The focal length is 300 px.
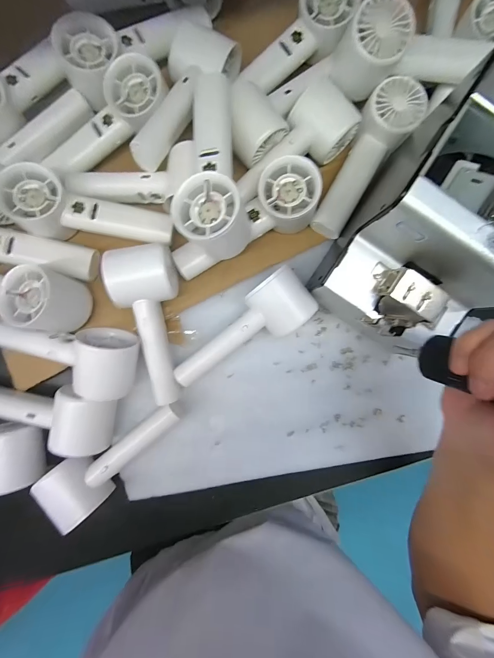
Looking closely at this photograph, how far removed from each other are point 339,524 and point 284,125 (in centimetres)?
56.7

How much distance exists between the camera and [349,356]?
0.34 meters

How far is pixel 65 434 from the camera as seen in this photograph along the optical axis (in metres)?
0.29

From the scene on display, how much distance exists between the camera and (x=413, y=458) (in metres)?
0.33

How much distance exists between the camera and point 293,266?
337mm

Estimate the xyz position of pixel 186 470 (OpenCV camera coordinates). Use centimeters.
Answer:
(-6.7, 15.8, 33.5)

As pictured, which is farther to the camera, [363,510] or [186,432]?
[363,510]

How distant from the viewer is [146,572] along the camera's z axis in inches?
14.36

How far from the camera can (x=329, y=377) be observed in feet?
1.11

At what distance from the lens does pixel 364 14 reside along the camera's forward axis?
0.837ft

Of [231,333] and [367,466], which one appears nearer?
[231,333]

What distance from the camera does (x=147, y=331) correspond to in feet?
0.96

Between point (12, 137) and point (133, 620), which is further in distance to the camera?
point (12, 137)

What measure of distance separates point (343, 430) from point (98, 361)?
269 mm

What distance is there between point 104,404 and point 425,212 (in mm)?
321

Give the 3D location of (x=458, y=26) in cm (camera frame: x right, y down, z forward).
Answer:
(22.0, -31.5, 31.2)

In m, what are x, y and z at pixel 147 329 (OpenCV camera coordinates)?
(-0.098, 0.001, 0.294)

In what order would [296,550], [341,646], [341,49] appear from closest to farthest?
[341,646] → [341,49] → [296,550]

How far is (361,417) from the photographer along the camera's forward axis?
0.34 metres

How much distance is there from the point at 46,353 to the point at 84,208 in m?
0.15

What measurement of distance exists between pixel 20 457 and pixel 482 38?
619 millimetres

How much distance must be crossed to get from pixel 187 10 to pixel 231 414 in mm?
432

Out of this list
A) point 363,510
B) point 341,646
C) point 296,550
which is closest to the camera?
point 341,646
